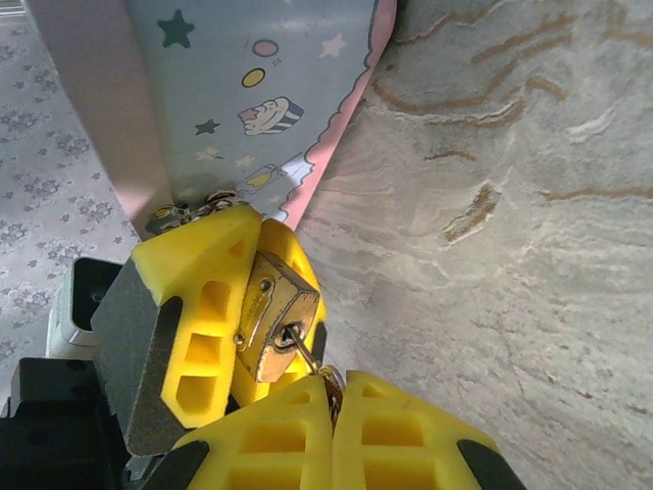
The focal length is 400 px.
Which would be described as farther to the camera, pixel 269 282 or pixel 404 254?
pixel 404 254

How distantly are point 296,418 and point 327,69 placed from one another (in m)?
0.084

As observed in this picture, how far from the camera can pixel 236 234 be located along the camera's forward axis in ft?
0.380

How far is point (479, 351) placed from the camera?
11.3 centimetres

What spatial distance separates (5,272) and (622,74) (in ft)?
2.621

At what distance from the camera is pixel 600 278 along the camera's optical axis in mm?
73

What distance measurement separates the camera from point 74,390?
0.128 m

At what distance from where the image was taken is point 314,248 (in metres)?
0.213

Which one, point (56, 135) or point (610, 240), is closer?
point (610, 240)

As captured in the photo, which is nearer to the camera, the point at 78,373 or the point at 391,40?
the point at 391,40

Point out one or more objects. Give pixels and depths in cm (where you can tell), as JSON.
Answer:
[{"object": "slim metal key", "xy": [307, 356]}, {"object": "grey marbled worktop", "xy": [490, 204], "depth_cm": 9.2}, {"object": "small brass padlock", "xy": [267, 320], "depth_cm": 10.8}]

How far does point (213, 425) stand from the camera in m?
0.069

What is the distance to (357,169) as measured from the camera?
14.3 centimetres

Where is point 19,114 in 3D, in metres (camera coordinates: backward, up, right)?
(-0.653, 0.216, -0.510)

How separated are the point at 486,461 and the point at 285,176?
4.34 inches

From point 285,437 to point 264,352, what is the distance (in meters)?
0.036

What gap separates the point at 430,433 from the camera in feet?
0.214

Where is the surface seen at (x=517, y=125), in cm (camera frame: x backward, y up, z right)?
(-7.9, 2.4, 3.8)
